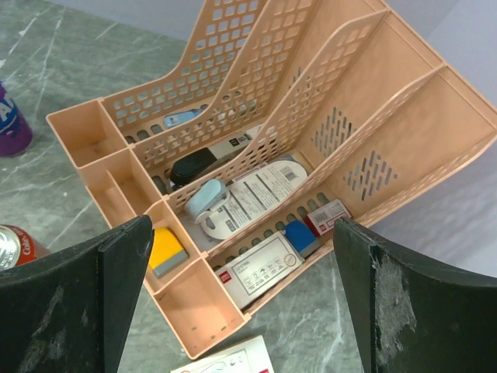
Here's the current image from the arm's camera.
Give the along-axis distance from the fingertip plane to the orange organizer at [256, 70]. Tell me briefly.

About 29.2 cm.

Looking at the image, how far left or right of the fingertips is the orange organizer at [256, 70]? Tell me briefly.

Roughly 0.5 cm right.

